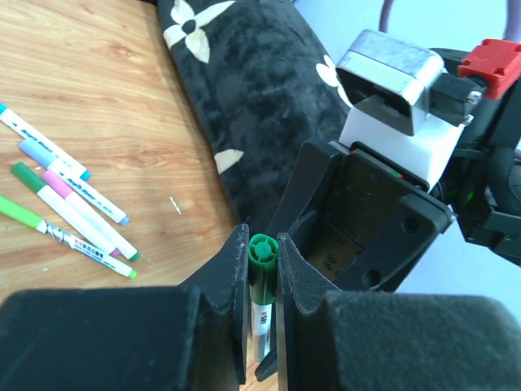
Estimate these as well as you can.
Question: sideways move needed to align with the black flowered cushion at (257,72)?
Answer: 1.9cm to the left.

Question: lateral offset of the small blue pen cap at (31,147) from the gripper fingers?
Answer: 22.8cm to the left.

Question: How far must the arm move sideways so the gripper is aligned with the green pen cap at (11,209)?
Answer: 21.7cm to the left.

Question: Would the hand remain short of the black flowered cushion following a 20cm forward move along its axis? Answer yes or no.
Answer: Yes.

